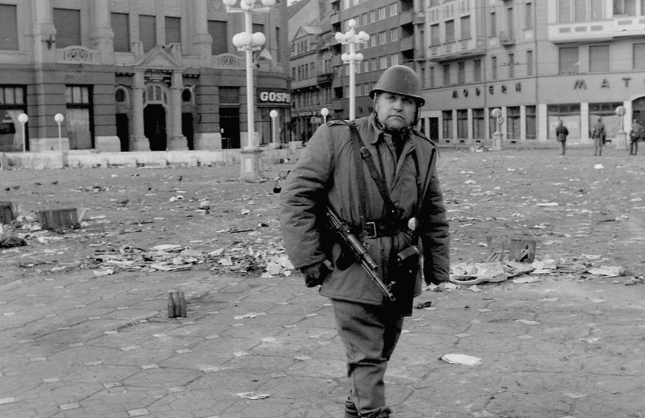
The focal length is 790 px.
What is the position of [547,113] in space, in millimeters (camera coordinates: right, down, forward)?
(15829, -6759, 55791)

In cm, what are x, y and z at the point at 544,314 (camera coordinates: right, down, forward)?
(184, 88, 662)

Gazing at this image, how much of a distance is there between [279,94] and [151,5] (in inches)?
371

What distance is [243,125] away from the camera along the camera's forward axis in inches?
1826

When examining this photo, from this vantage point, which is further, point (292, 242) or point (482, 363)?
point (482, 363)

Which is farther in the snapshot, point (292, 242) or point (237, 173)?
point (237, 173)

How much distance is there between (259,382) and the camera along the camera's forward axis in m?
5.02

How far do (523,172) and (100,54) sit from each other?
25.4 metres

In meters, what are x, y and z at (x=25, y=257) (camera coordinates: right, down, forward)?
(-3.83, 0.62, 10.18)

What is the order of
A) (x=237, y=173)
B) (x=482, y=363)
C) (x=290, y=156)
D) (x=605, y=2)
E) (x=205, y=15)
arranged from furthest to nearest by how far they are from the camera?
(x=605, y=2), (x=205, y=15), (x=290, y=156), (x=237, y=173), (x=482, y=363)

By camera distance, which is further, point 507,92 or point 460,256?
point 507,92

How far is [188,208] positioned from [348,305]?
11916 mm

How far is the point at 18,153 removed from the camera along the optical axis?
119 feet

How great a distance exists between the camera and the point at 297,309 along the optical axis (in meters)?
7.00

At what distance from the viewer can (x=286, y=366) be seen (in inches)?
211

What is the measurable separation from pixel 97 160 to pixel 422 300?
2648cm

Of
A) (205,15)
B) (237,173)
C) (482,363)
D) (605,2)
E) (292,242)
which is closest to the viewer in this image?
(292,242)

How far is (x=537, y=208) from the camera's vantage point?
556 inches

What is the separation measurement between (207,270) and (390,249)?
5.54 metres

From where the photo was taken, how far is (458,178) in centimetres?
2188

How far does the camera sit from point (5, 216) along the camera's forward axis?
1274cm

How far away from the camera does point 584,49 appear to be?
177 ft

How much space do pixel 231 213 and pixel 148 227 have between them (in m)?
2.02
